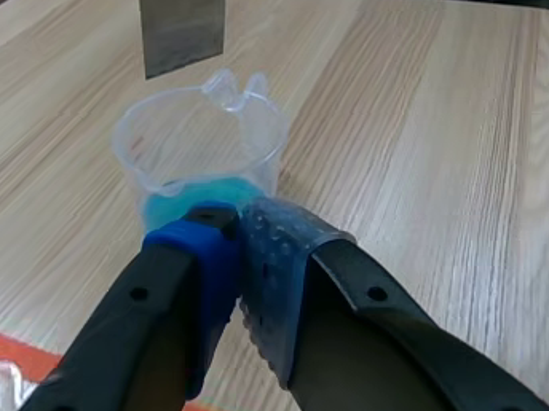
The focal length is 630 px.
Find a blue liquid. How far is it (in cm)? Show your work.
Position in the image: (161, 209)
Edges: (143, 213), (256, 186)
Span in pixels = √((256 − 143)² + (213 − 186)²) = 116 px
Actual span ≈ 6.1 cm
Depth = focal length × actual span / span in pixels = 630 × 6.1 / 116 = 33.1 cm
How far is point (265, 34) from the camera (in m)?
0.611
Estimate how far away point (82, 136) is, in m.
0.498
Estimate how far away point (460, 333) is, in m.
0.323
